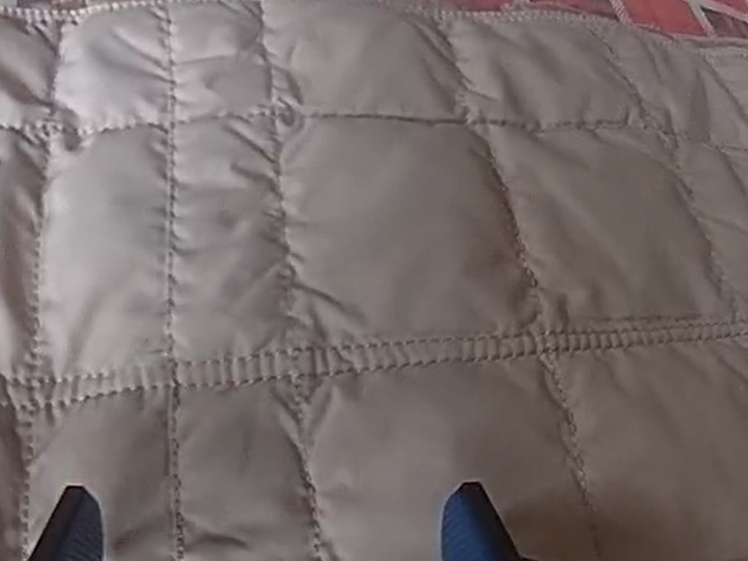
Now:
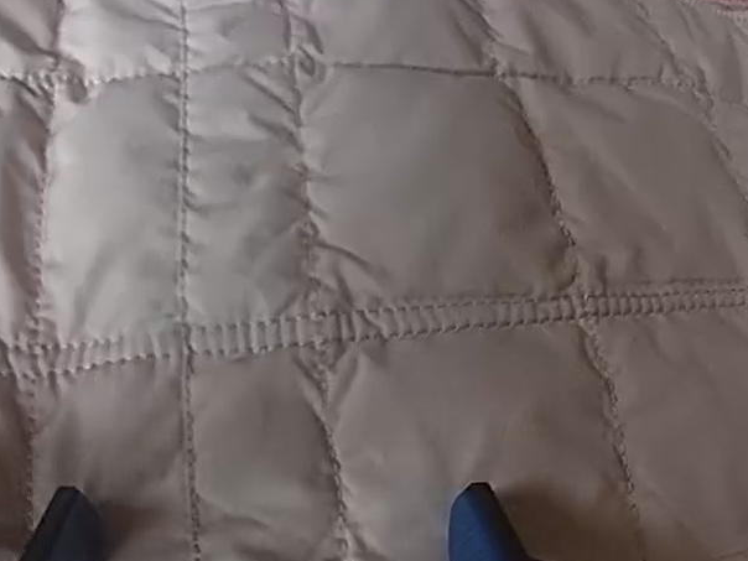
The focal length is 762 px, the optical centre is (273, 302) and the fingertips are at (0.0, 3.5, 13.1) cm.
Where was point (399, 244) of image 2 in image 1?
[371, 285]
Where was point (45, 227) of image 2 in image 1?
[42, 269]
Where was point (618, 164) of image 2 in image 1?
[581, 207]
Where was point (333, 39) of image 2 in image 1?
[312, 89]
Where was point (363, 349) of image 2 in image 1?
[336, 383]
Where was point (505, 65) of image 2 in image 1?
[476, 112]
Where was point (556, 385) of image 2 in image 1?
[517, 416]
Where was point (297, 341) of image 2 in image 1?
[275, 375]
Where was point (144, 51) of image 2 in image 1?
[134, 102]
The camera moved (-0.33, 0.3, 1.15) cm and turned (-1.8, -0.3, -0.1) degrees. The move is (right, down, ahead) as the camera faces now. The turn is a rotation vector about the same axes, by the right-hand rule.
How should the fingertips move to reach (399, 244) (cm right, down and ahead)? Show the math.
Same point in image 1: (371, 285)
Lens distortion: small
With the camera's turn undone = (371, 285) rotated by (1.8, 0.3, 0.1) degrees = (375, 261)
Parallax in x = 375 - 399 = -24 px
Pixels from centre = 375 - 273 = 102 px
Depth = (focal length × move right - pixels from centre × move ahead) / parallax = (762 × (-0.33) - 102 × 1.15) / (-24) = (-251.46 - 117.3) / (-24) = -368.76 / (-24) = 15.4 cm
Right of the camera = (x - centre x) × depth / focal length = (399 - 273) × 15.4 / 762 = 2.5 cm
Down from the camera = (y - centre y) × depth / focal length = (244 - 302) × 15.4 / 762 = -1.2 cm
From the fingertips = (right, down, depth) - fingertips = (2.5, -1.2, 15.4) - (0.0, 3.5, 13.1) = (2.5, -4.7, 2.3) cm
Between the fingers? no
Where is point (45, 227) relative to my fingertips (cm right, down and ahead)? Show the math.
Same point in image 1: (42, 269)
Lens distortion: too large to triangulate
Depth by eye ≈ 14.0 cm
Right of the camera = (x - centre x) × depth / focal length = (45 - 273) × 14.0 / 762 = -4.2 cm
Down from the camera = (y - centre y) × depth / focal length = (227 - 302) × 14.0 / 762 = -1.4 cm
From the fingertips = (right, down, depth) - fingertips = (-4.2, -1.4, 14.0) - (0.0, 3.5, 13.1) = (-4.2, -4.9, 0.9) cm
Between the fingers? no
